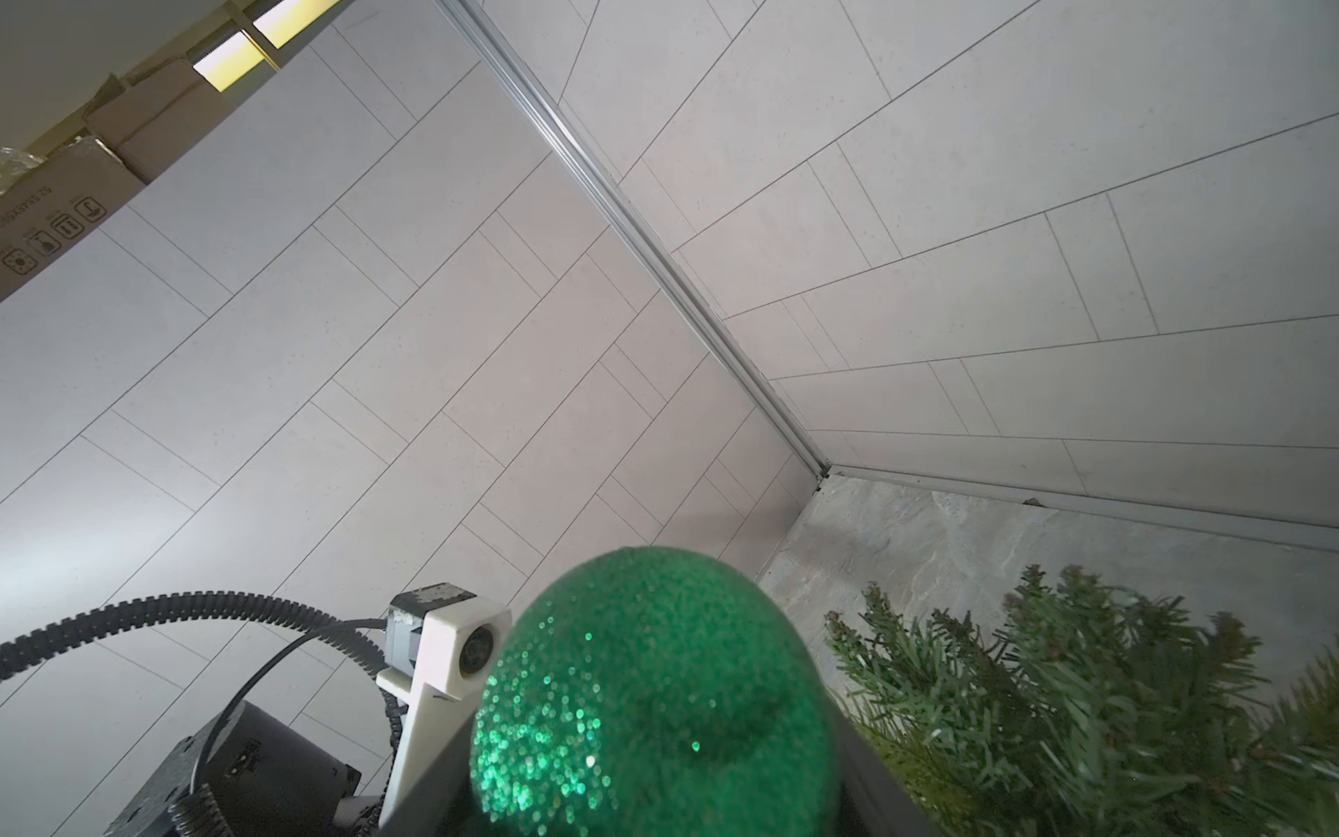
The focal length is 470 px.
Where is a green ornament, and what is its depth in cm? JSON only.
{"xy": [653, 722], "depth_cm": 6.4}
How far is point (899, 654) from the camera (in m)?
0.188
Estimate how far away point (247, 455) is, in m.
0.586
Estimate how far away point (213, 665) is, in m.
0.584
